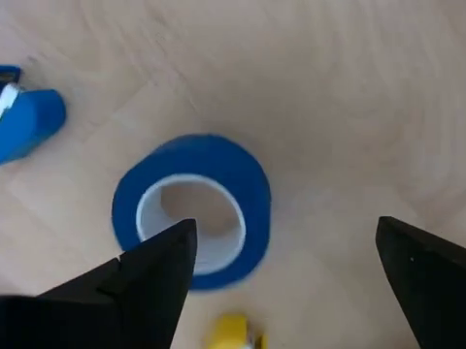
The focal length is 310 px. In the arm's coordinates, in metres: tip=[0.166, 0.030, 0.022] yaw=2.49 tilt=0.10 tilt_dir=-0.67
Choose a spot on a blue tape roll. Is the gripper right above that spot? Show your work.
Blue tape roll: at (253, 202)
Spot straight below the gripper: (285, 193)
Offset right in the image ~ -0.012 m
Offset up in the image ~ 0.005 m, ignoring height (the point only appears below the landing spot because of the viewpoint)
Image right, in the arm's axes = (cos(yaw), sin(yaw)) = (cos(2.49), sin(2.49)) = (-0.795, 0.606)
Image up, in the arm's axes = (-sin(yaw), cos(yaw)) = (-0.606, -0.795)
Move = offset right * image right + offset up * image up = -0.012 * (-0.795, 0.606) + 0.005 * (-0.606, -0.795) = (0.007, -0.011) m
New position = tip + move = (0.166, 0.030) + (0.007, -0.011) = (0.173, 0.019) m
Distance to move = sqrt(0.007**2 + (-0.011)**2) = 0.013 m
Lined up (within 0.02 m)? 0.013 < 0.02, so yes
